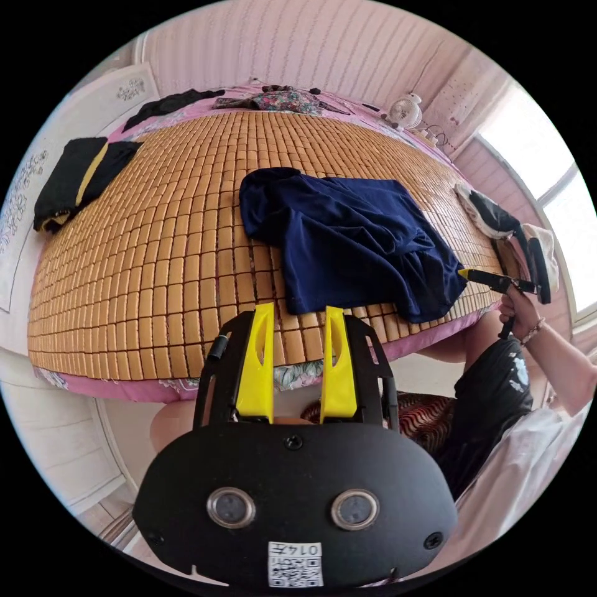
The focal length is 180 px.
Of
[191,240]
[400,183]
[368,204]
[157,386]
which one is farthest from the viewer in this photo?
[400,183]

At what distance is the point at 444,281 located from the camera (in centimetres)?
26.0

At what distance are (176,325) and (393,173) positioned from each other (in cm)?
62.7

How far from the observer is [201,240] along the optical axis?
217 millimetres

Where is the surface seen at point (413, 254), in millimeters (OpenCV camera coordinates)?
(199, -89, 265)

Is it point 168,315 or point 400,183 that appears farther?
point 400,183

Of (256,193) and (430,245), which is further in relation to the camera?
(430,245)

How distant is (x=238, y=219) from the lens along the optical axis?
9.17 inches

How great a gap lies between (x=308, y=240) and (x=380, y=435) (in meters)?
0.22

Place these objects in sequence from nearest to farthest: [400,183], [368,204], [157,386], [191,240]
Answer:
[157,386], [191,240], [368,204], [400,183]

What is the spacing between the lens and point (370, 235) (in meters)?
0.23

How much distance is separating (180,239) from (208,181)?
138 millimetres

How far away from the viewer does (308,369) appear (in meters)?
0.21

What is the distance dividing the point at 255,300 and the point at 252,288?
0.051 feet

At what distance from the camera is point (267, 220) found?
0.708 feet

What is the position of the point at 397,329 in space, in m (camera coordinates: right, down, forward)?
(0.142, 0.037, 0.235)

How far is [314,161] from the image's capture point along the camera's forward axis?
12.71 inches

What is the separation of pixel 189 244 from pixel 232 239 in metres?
0.06

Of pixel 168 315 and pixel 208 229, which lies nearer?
pixel 168 315

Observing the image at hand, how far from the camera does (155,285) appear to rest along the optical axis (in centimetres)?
18.6

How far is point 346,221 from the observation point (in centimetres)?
23.8

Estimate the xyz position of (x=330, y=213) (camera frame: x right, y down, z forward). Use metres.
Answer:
(0.042, -0.131, 0.233)

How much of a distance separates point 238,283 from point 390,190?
40.7 centimetres
